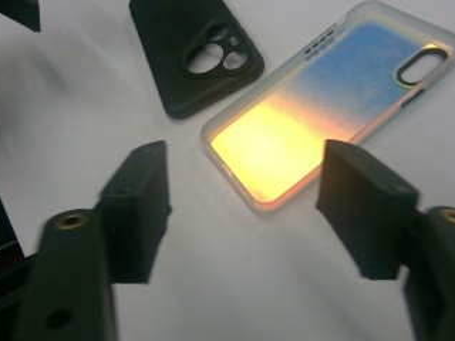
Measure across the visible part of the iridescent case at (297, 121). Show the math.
Actual span: about 15.7 cm
Opposite edges: (228, 177), (423, 21)
Span in pixels = sqrt((423 - 228)^2 + (177 - 21)^2) = 250 px
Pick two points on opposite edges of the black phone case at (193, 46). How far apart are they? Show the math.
Actual span: about 7.7 cm
Opposite edges: (149, 62), (242, 30)
Span in pixels = sqrt((242 - 149)^2 + (62 - 30)^2) = 98 px
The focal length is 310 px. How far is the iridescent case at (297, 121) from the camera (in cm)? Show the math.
Depth = focal length * actual span / span in pixels = 310 * 15.7 / 250 = 19.5 cm
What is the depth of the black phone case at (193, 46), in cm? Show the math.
Depth = focal length * actual span / span in pixels = 310 * 7.7 / 98 = 24.4 cm
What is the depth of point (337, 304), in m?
0.14
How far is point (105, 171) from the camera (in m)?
0.23
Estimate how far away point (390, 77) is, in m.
0.18
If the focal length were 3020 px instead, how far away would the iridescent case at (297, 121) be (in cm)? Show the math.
Depth = focal length * actual span / span in pixels = 3020 * 15.7 / 250 = 189.7 cm
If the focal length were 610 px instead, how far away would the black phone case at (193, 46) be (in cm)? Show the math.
Depth = focal length * actual span / span in pixels = 610 * 7.7 / 98 = 47.9 cm
